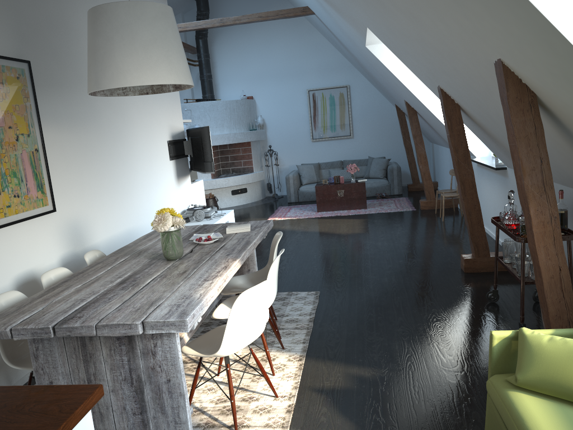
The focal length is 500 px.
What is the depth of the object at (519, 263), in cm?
365.9
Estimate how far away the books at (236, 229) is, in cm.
429.8
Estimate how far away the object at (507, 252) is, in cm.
391.1
